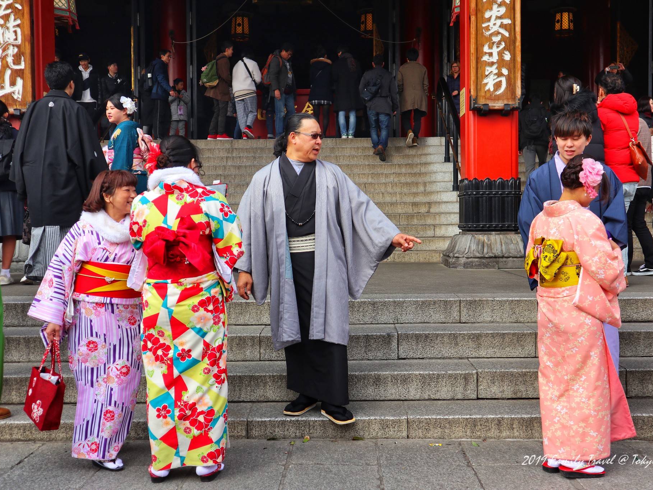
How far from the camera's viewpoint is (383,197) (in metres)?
8.14

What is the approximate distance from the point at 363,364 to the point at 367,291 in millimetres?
1046

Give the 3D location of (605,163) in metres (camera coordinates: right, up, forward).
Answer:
(2.49, 0.72, 5.44)

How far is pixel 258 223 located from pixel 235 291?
1.34 meters

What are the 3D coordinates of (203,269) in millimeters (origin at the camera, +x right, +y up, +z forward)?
(-582, -116, 2932)

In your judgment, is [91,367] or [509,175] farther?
[509,175]

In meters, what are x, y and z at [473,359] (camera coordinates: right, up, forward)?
(0.97, -0.76, 4.06)

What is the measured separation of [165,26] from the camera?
11980 millimetres

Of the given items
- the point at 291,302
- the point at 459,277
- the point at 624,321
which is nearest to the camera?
the point at 291,302

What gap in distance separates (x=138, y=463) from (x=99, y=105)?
7.92 meters

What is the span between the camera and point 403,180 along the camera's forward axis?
853 centimetres

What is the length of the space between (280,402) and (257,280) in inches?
32.6

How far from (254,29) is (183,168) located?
11.9 m

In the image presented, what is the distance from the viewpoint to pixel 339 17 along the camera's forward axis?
13770 millimetres

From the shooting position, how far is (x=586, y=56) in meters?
13.5

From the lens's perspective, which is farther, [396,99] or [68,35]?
[68,35]

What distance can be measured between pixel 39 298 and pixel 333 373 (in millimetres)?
1577

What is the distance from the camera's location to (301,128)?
3488 millimetres

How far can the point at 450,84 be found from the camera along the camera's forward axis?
10778mm

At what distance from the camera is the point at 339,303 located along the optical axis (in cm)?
349

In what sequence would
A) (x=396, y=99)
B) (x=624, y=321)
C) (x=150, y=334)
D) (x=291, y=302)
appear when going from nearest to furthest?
(x=150, y=334), (x=291, y=302), (x=624, y=321), (x=396, y=99)

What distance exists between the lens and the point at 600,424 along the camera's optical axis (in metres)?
2.88

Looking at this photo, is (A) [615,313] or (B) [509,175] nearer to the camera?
(A) [615,313]
